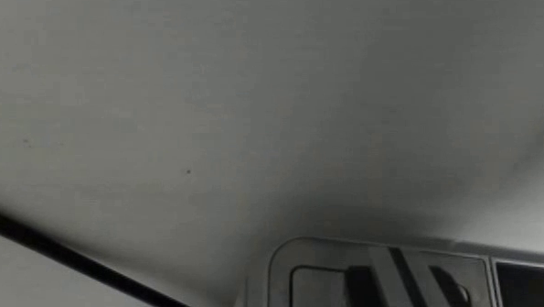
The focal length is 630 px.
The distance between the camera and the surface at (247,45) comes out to 15.5 centimeters.
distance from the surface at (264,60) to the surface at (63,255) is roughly 13.0 centimeters
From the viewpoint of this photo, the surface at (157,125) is 18.0 centimeters away.
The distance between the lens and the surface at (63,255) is 24.0 centimeters.
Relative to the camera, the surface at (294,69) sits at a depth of 16.1 centimeters.
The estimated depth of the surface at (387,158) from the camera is 19.0 centimeters.
